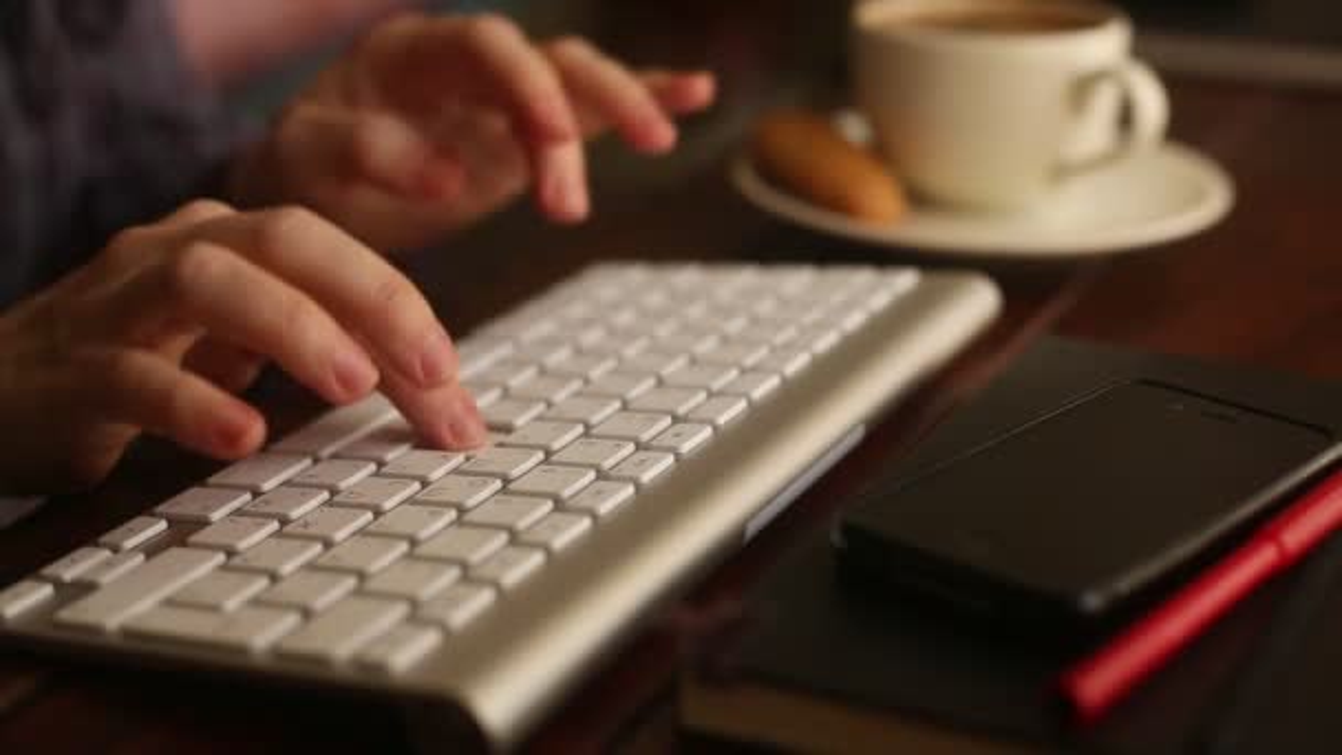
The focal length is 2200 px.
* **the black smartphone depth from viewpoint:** 0.420 metres
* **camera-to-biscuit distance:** 0.632 metres
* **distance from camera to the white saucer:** 0.620 metres
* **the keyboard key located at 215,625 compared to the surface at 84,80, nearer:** the keyboard key located at 215,625
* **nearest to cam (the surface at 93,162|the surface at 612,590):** the surface at 612,590
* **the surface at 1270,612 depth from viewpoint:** 0.406 metres
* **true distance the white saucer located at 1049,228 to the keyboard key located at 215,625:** 0.299 metres
